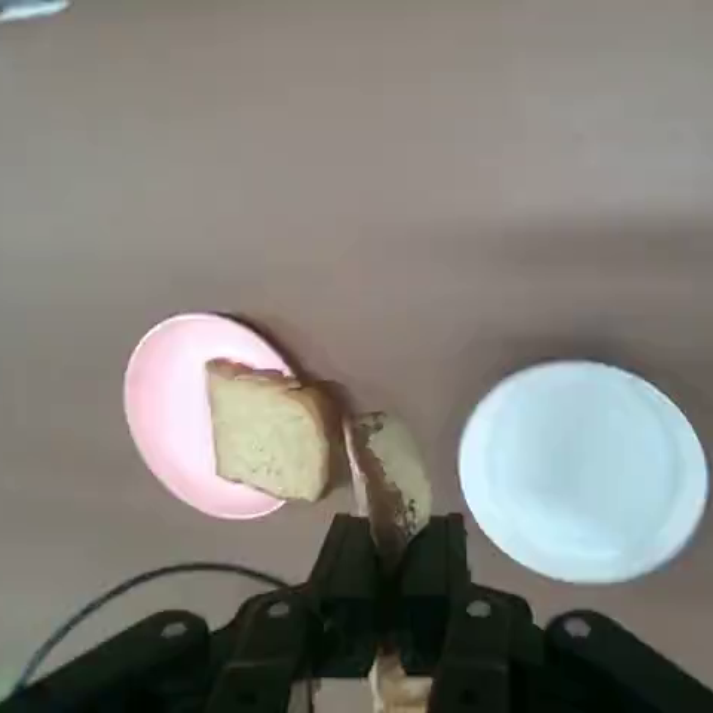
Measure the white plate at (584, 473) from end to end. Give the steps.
True size ≈ 18.7 cm
Edge pixels: (458, 473), (709, 473)
Size in the image = 709 - 458 = 251 px
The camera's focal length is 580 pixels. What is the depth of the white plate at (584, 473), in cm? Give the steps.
Distance = focal length · true size / size in the image = 580 · 18.7 / 251 = 43.2 cm
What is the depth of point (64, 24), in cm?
48.8
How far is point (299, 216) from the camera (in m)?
0.472
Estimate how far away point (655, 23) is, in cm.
36.3
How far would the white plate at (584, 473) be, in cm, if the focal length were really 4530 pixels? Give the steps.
Distance = focal length · true size / size in the image = 4530 · 18.7 / 251 = 337.5 cm
